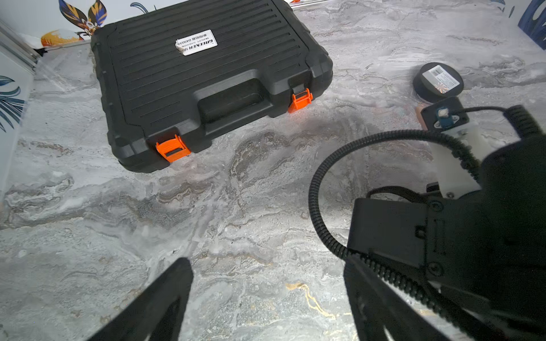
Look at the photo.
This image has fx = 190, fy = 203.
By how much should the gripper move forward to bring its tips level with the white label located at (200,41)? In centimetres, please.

31.6 cm along the approach axis.

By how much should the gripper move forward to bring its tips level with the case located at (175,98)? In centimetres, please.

23.1 cm along the approach axis.

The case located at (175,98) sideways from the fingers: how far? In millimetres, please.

Close to 138 mm to the left.

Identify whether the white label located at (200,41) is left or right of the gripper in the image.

Left, judging by the image.

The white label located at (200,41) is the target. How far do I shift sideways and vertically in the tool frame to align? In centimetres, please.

Move the gripper 11.7 cm to the left and 11.2 cm up.

